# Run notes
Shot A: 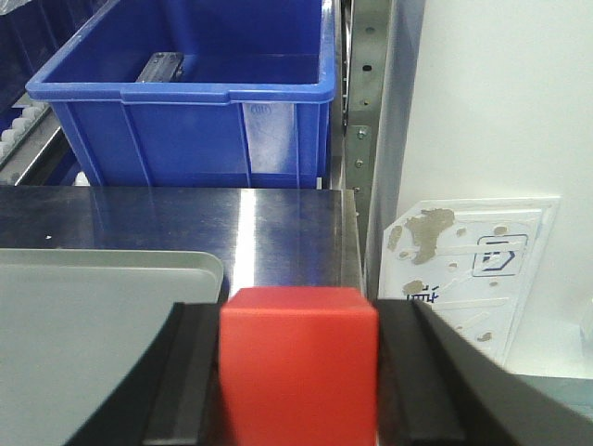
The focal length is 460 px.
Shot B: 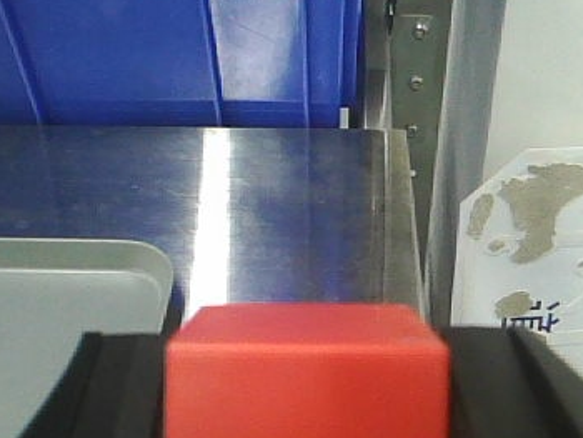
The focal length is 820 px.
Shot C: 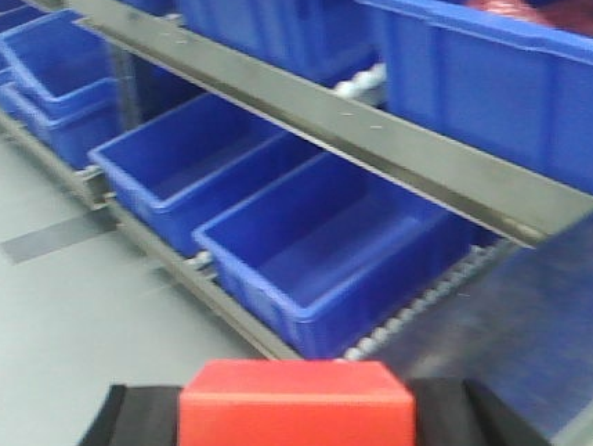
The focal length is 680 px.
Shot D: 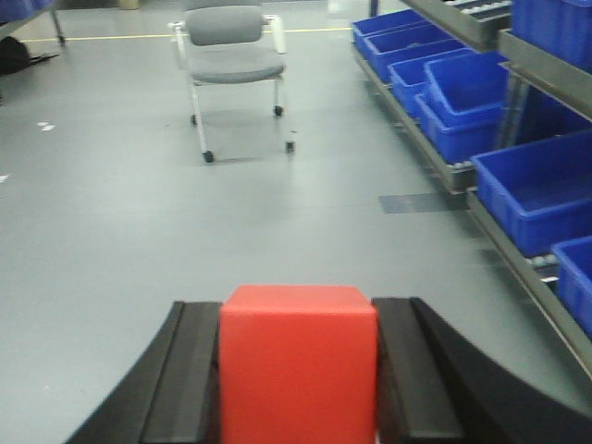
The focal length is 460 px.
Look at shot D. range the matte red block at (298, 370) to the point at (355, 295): 2.3cm.
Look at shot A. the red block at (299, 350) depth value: 9.3cm.
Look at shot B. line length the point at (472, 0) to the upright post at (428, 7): 17.8cm.
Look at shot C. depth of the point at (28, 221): 225.4cm.
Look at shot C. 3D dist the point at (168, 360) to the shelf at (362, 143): 93.9cm.
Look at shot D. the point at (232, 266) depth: 162.6cm.
